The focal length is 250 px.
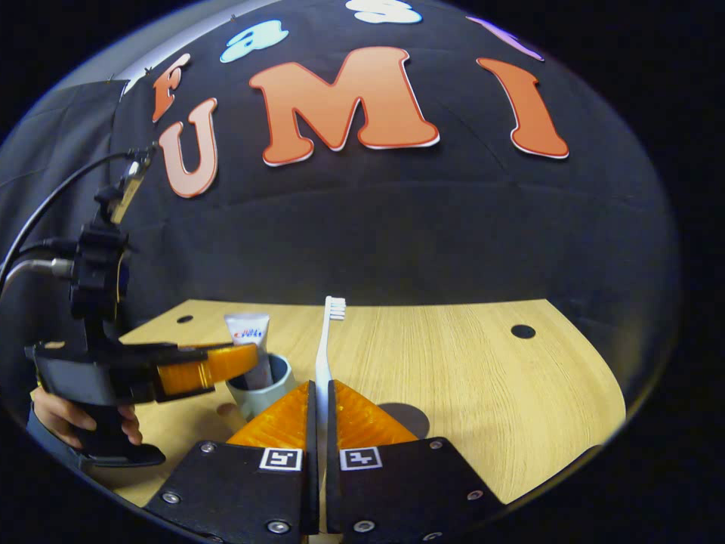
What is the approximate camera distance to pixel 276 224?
526 mm

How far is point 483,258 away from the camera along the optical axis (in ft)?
1.526

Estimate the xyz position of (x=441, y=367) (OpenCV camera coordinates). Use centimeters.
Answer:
(12.5, 15.9, 32.4)

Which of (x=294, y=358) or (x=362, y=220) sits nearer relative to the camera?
(x=294, y=358)

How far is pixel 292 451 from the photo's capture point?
2.29 inches

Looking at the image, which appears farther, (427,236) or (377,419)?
(427,236)

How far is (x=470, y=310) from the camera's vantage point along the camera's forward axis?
481 mm

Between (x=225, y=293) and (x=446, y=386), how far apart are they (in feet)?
2.207

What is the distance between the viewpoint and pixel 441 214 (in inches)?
17.59

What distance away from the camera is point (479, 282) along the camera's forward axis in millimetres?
489

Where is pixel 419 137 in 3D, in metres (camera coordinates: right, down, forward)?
(0.120, -0.283, 0.380)

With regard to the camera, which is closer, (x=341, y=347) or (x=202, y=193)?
(x=341, y=347)

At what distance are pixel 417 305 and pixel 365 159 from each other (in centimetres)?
37.3

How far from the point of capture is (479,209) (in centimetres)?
42.3

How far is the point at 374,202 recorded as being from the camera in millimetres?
462

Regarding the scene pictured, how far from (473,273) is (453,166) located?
24.8 centimetres

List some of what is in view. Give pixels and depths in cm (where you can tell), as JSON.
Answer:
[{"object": "wooden desktop", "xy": [473, 393], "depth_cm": 26.1}, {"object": "toothpaste tube", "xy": [249, 333]}, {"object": "dark round coaster", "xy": [407, 416], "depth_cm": 23.9}, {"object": "white toothbrush", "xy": [326, 340]}, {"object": "pale green cup", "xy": [275, 387]}]

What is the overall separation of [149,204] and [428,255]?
35.52 inches
